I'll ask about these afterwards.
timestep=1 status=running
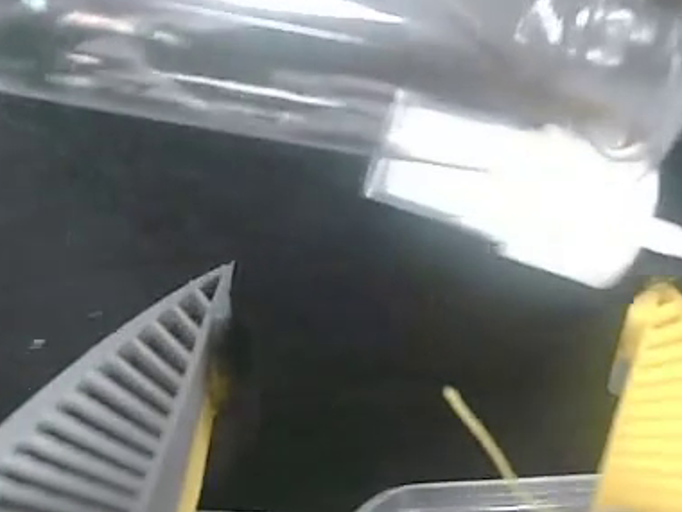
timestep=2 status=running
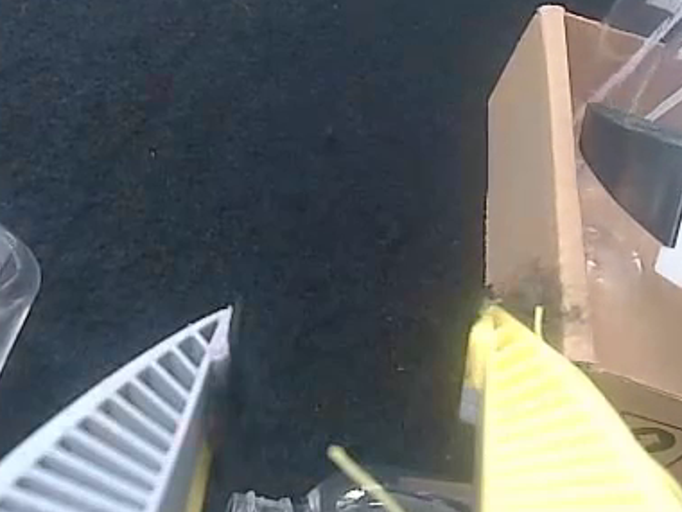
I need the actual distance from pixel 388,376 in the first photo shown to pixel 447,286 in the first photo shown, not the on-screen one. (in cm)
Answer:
2.6
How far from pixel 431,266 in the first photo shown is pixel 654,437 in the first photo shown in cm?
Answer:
5.4
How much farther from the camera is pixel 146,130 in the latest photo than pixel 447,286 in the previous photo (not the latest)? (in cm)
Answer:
8.7
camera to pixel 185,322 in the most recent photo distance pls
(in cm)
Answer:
21.8
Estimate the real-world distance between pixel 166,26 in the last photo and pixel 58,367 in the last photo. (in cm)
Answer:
13.3
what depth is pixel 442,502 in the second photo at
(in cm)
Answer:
18.5
